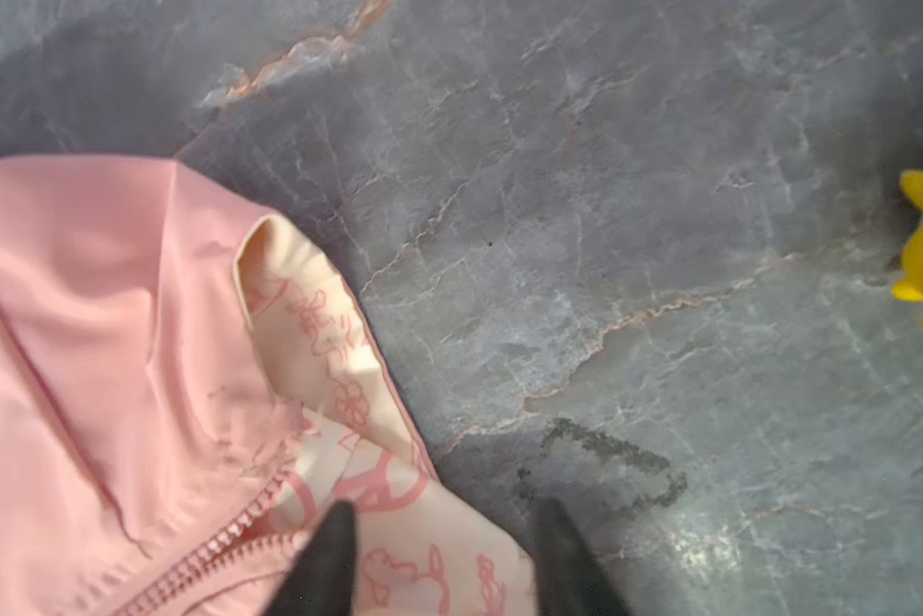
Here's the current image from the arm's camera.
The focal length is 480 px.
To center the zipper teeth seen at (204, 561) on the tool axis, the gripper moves 6.5 centimetres to the left and 4.2 centimetres down.
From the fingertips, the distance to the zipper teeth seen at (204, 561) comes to 8.0 centimetres.
